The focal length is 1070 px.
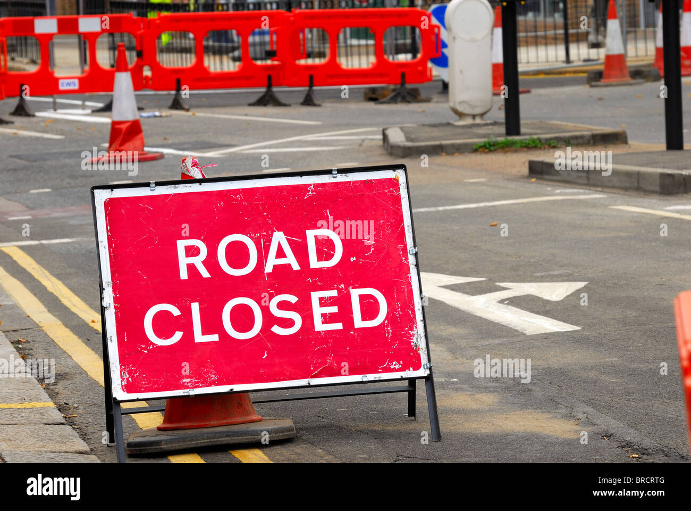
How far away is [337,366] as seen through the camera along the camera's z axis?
4.77 meters

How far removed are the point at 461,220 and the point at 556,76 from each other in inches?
668

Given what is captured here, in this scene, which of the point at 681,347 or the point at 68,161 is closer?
the point at 681,347

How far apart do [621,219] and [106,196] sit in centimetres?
605

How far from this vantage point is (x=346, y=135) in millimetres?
16469

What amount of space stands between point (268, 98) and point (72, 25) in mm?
4059

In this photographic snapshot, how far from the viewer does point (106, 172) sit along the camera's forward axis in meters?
13.2

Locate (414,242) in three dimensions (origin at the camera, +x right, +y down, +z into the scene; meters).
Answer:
(0.32, -0.06, 4.91)

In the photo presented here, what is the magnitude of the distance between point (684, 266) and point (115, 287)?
4668 millimetres

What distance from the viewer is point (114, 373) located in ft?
15.2

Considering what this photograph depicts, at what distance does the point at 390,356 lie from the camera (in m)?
4.80

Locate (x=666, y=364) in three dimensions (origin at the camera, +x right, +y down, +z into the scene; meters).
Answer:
(1.70, 0.58, 5.68)

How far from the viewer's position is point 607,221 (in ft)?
31.7

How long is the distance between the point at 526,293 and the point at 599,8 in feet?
89.1

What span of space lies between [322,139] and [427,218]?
6.16m

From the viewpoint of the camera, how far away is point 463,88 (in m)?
16.0

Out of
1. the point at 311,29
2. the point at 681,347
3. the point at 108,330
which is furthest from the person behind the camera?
the point at 311,29

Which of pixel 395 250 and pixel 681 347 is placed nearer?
pixel 681 347

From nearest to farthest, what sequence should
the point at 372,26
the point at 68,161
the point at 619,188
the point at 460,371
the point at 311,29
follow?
the point at 460,371 → the point at 619,188 → the point at 68,161 → the point at 372,26 → the point at 311,29

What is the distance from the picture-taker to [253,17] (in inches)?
859

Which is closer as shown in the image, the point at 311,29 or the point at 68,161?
the point at 68,161

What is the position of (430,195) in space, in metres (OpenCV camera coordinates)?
(0.90, -0.64, 11.44)

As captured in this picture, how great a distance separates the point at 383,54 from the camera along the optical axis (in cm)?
2159
